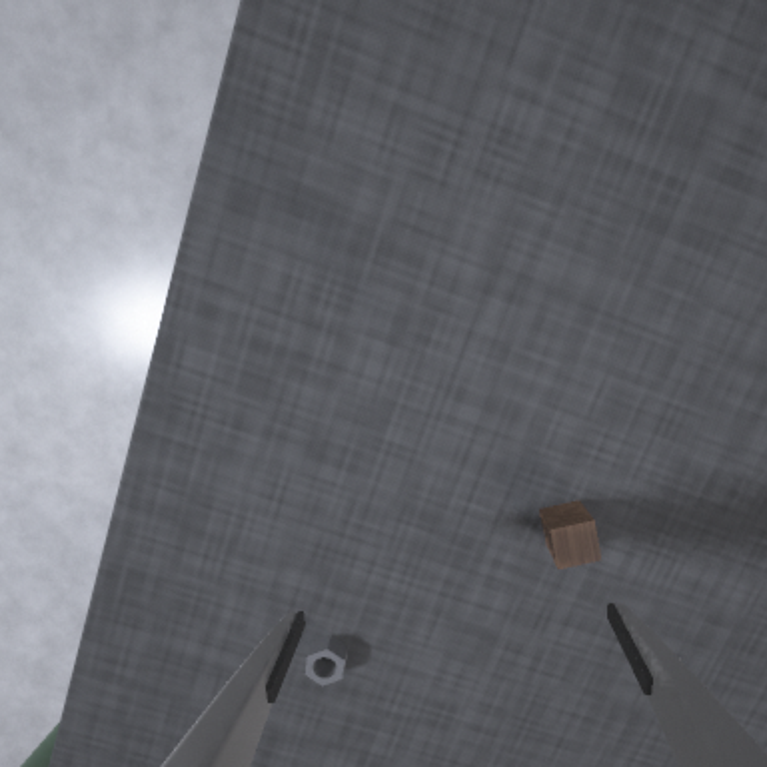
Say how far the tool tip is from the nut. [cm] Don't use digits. Ten centimetres.
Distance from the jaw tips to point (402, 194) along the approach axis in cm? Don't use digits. Six centimetres.
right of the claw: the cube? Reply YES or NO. YES.
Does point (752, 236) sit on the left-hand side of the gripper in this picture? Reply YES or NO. NO.
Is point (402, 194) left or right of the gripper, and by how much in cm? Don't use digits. Left: two centimetres.
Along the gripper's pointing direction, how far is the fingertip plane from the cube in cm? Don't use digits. Four centimetres.
